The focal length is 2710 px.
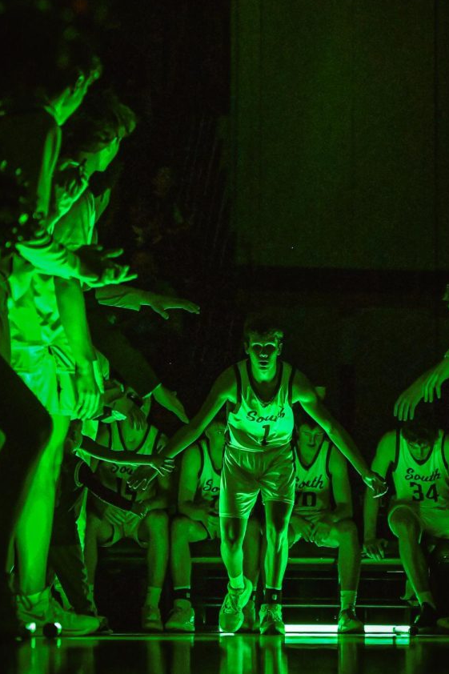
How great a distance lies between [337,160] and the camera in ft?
85.3

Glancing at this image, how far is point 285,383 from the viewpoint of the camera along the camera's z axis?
15230mm

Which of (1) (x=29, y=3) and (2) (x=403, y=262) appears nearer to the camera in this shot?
(1) (x=29, y=3)

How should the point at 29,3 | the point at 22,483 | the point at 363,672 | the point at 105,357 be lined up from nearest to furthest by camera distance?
the point at 363,672
the point at 22,483
the point at 29,3
the point at 105,357

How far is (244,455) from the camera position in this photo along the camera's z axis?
606 inches

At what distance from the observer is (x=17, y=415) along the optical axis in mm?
8769

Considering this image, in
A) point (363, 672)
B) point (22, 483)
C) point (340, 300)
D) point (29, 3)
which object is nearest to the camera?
point (363, 672)

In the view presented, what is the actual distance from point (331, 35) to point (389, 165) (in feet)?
4.60

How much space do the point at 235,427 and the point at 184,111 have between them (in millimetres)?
9491

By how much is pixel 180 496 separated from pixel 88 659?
907 centimetres

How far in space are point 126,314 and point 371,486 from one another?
5.62 m

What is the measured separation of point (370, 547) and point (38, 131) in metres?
6.72

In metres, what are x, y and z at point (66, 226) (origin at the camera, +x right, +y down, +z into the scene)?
(-0.71, -0.49, 12.13)

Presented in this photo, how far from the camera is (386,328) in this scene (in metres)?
25.1

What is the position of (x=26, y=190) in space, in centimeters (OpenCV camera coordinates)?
(-66, -49, 896)

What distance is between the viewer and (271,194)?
25539 mm

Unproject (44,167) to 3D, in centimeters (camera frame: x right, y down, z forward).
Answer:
(-66, -62, 988)

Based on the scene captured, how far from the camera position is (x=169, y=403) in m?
16.9

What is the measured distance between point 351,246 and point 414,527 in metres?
9.71

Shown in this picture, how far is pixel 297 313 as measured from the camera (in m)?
24.8

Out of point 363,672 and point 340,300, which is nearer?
point 363,672

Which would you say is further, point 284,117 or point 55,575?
point 284,117

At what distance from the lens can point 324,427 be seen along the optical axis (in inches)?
591
